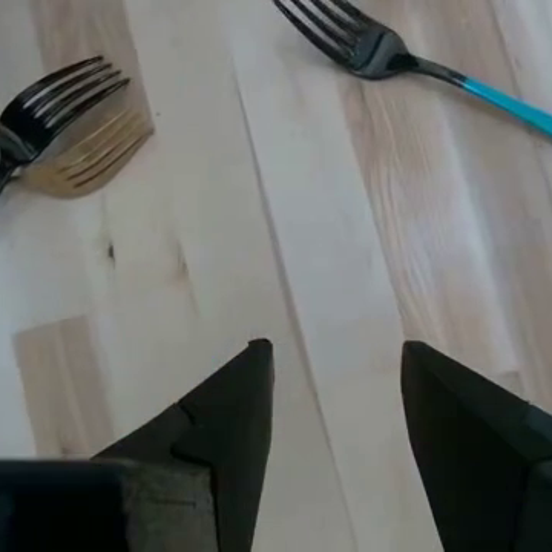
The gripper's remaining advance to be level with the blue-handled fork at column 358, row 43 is 15.3 cm.
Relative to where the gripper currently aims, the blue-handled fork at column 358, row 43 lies 1.8 cm to the right and 7.6 cm up.
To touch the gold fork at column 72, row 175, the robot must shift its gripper 11.2 cm to the left, 2.0 cm up and 13.3 cm forward.
